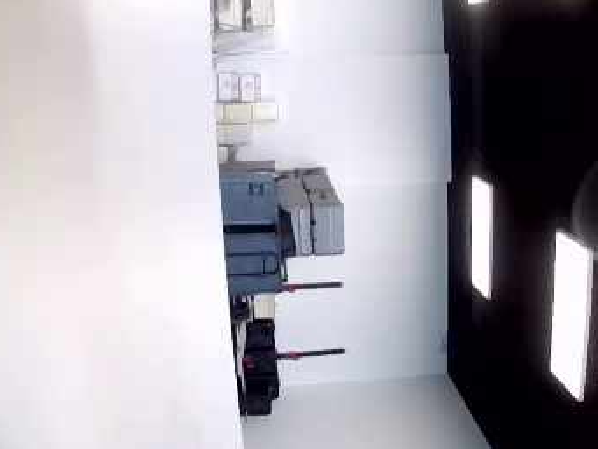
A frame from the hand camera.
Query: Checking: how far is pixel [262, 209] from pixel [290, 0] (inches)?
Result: 63.2 in
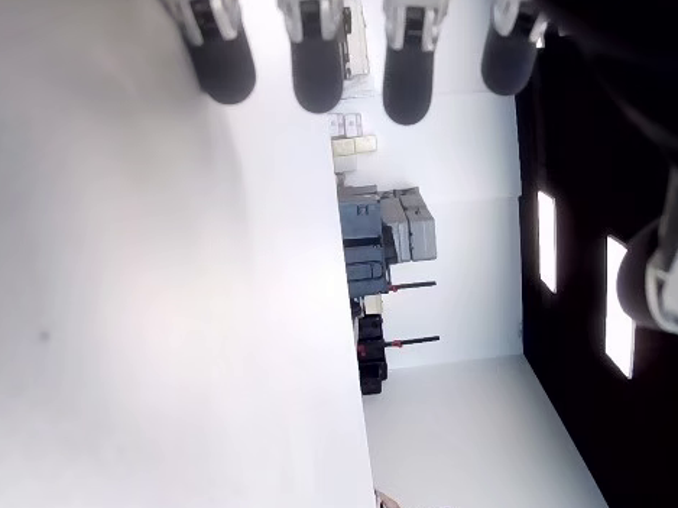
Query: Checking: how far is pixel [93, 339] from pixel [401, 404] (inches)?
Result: 177.5 in
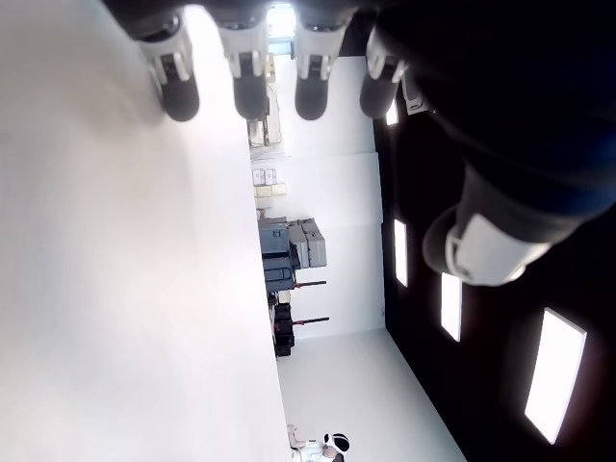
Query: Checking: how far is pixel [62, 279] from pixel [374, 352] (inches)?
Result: 183.6 in
